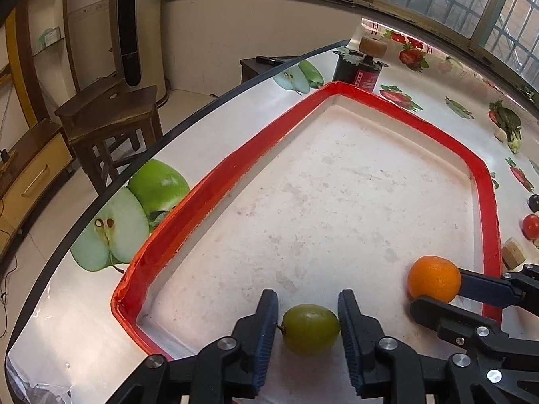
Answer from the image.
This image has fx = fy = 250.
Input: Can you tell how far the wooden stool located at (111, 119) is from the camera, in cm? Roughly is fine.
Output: 61 centimeters.
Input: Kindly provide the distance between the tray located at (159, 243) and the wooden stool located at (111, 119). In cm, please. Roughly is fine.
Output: 90 centimeters.
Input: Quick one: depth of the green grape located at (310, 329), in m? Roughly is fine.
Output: 0.10 meters.
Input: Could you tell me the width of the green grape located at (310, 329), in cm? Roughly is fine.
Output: 3 centimeters.
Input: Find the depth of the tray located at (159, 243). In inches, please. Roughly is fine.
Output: 4 inches.
